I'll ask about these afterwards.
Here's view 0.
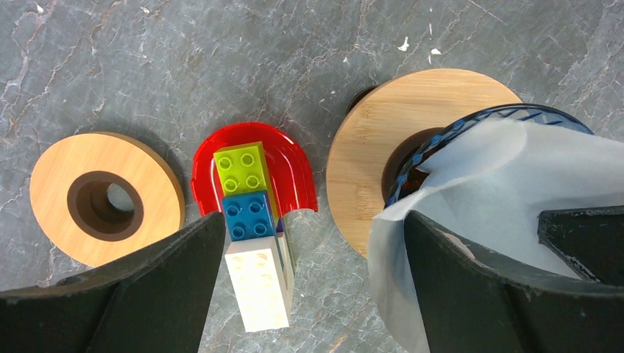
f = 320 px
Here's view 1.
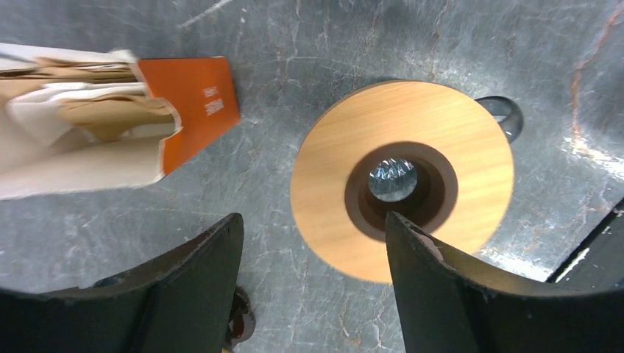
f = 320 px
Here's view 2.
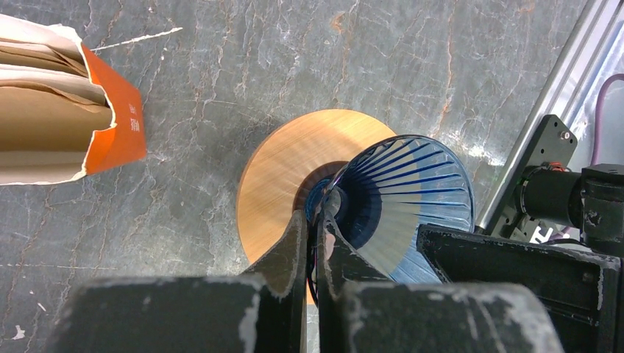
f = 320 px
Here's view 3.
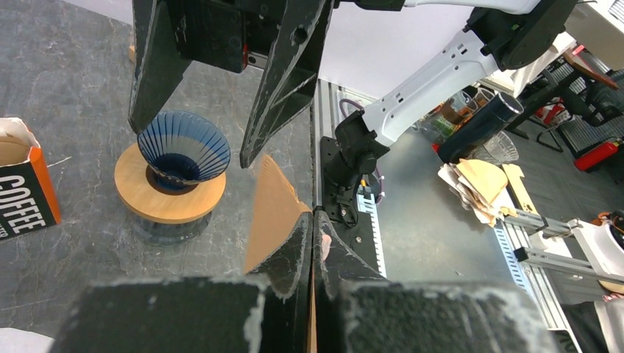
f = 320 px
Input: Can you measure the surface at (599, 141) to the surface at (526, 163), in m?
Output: That's roughly 1.151 meters.
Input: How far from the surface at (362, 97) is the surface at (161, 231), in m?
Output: It comes to 0.609 meters.
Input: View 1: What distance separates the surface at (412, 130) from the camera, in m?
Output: The surface at (412, 130) sits about 0.160 meters away.
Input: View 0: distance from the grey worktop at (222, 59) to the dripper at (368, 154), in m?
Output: Somewhere around 0.151 meters.
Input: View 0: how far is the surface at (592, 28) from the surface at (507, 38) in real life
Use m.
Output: That's roughly 0.063 meters.
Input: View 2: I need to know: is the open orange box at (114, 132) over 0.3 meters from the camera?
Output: No.
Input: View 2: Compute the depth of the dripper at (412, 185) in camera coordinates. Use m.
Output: It's 0.180 meters away.
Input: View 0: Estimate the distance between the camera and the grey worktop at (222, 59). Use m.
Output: Roughly 0.247 meters from the viewpoint.
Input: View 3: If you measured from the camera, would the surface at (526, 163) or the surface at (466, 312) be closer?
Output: The surface at (466, 312) is nearer.
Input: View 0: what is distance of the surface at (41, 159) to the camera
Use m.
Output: It's 0.244 meters away.
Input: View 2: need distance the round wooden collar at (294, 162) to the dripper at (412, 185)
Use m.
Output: About 0.068 meters apart.
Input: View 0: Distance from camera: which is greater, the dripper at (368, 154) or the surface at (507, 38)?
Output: Probably the surface at (507, 38).
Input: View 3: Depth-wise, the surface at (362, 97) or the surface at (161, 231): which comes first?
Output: The closer one is the surface at (161, 231).
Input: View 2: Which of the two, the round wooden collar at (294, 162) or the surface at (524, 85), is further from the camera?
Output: The surface at (524, 85) is the farther one.
